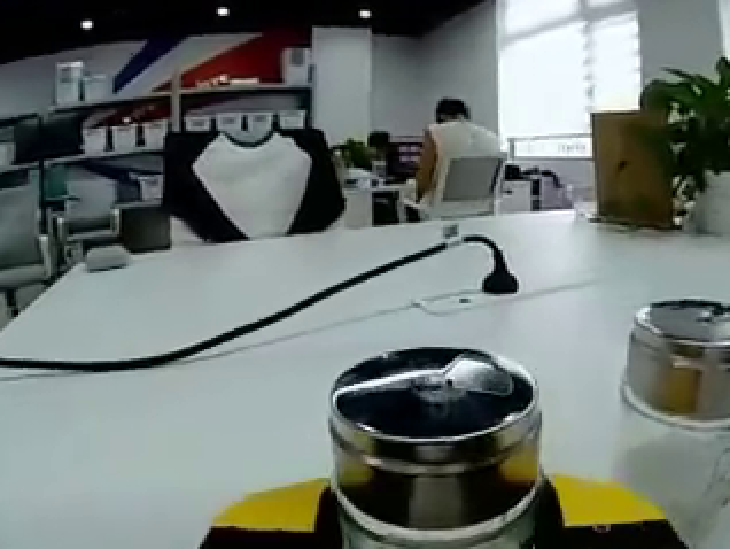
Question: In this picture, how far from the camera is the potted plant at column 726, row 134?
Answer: 68.4 centimeters

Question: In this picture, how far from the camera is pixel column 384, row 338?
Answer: 37.2 centimeters

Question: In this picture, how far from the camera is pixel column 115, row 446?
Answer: 22.5 centimeters

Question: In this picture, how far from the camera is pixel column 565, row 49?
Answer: 319.8 centimeters

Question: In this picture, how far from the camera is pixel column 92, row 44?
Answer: 418.4 centimeters

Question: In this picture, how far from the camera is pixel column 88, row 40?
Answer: 415.9 centimeters

